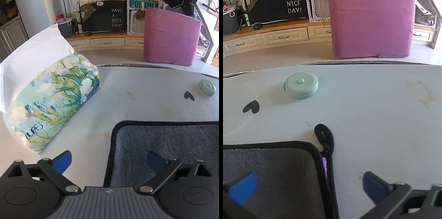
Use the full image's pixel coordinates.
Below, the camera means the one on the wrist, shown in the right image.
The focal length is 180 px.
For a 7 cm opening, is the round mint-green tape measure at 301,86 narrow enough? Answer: yes
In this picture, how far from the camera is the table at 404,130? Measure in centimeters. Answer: About 21.1 cm from the camera.
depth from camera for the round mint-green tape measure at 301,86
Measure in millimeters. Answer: About 257 mm.
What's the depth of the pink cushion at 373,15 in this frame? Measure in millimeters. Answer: About 1189 mm.
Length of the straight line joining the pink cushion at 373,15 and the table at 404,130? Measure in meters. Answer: ~1.392 m
